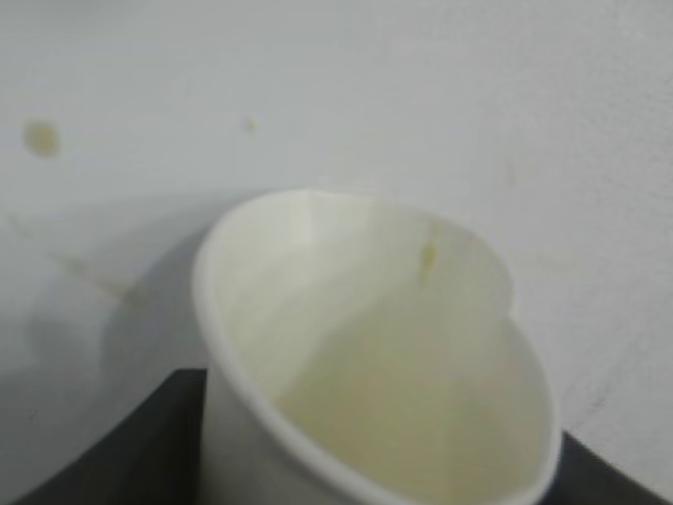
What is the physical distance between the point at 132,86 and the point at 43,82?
1.6cm

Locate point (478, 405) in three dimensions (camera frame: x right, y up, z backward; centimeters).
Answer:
(2.3, -2.5, -10.8)

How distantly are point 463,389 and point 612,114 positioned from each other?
0.208 feet

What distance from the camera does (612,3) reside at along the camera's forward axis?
129 mm

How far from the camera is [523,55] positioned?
0.131 m

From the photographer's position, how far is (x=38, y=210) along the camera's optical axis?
132mm

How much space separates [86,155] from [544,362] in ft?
0.339

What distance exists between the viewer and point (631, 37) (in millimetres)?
131

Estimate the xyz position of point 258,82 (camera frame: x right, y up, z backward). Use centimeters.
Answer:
(-1.5, 3.2, -12.9)

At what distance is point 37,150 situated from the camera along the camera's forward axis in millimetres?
129

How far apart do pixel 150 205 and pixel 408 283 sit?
53 mm

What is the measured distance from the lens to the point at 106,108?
0.128 m

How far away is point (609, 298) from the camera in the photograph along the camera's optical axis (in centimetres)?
14.4

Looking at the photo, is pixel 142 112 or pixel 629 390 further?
pixel 629 390

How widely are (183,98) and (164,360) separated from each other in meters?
0.054

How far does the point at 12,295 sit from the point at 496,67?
0.106m

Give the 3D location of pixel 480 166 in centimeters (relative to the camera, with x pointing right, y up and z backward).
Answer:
(2.9, 1.7, -13.6)

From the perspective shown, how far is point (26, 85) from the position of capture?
12.6cm

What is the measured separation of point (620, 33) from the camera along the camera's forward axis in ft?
0.429

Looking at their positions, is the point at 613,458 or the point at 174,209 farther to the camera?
the point at 613,458
